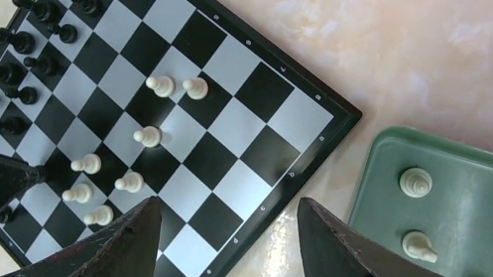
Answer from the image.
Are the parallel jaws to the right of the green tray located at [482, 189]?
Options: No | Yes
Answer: No
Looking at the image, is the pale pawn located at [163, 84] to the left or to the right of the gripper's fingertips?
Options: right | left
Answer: left
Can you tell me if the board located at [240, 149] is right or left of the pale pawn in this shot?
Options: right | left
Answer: right
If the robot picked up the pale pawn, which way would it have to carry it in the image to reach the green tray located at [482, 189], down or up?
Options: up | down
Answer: down
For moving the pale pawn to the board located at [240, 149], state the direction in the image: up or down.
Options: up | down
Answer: down
